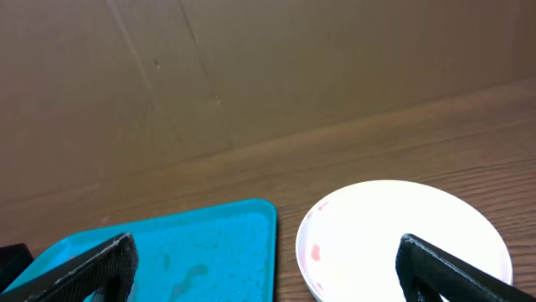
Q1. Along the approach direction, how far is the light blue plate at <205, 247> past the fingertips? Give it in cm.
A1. In the pointing direction, the distance still to close between the jaws and the light blue plate at <205, 247> is 21.1 centimeters.

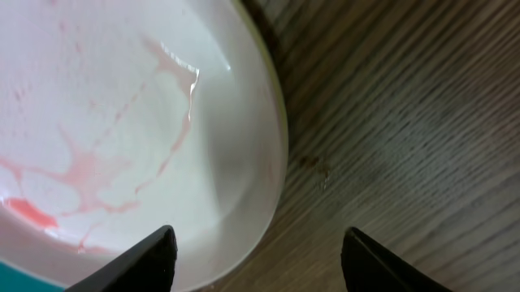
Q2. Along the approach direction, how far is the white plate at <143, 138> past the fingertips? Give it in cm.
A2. In the pointing direction, the distance still to close between the jaws and the white plate at <143, 138> is 4.6 centimeters.

